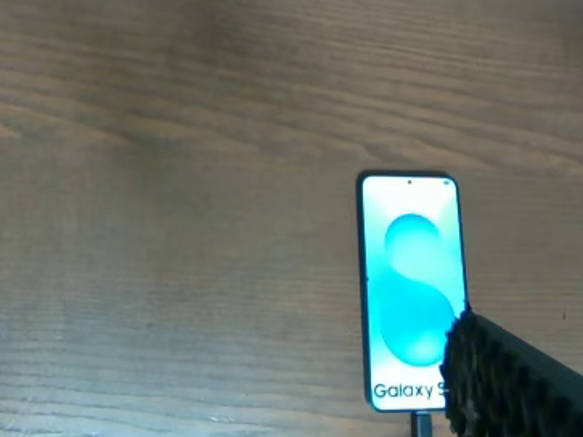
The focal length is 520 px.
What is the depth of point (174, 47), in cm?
37.2
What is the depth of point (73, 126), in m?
0.349
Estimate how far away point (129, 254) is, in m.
0.337
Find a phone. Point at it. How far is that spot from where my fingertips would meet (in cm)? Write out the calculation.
Where the fingertips would meet: pixel (218, 341), depth ~ 9.5 cm
Phone: pixel (407, 201), depth ~ 36.8 cm
Forward = object depth - fingertip depth = 36.8 - 9.5 = 27.3 cm
Right of the fingertips ~ 13.0 cm
Down from the fingertips ~ -0.2 cm
Distance = sqrt(forward**2 + right**2 + down**2) = sqrt(27.3**2 + 13.0**2 + (-0.2)**2) = 30.2 cm
